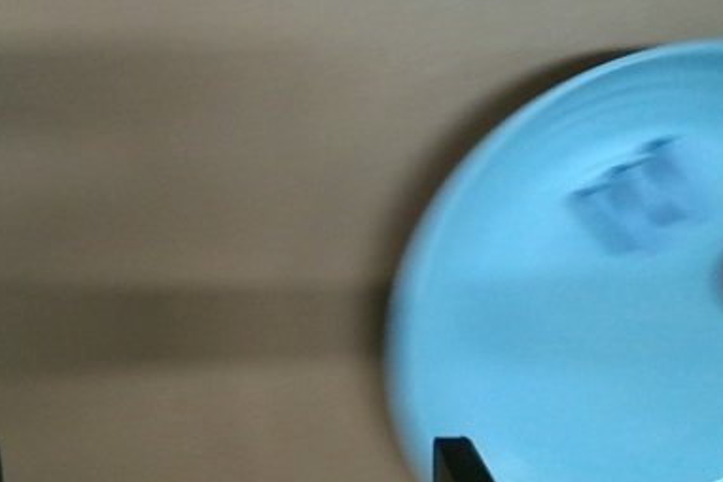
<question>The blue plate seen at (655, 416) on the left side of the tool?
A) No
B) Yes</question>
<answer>A)</answer>
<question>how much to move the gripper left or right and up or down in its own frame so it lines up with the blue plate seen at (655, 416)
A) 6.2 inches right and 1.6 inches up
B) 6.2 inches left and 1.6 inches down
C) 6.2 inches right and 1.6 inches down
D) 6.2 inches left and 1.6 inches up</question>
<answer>C)</answer>
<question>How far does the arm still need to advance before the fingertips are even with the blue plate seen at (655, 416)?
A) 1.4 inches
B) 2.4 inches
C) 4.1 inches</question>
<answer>C)</answer>
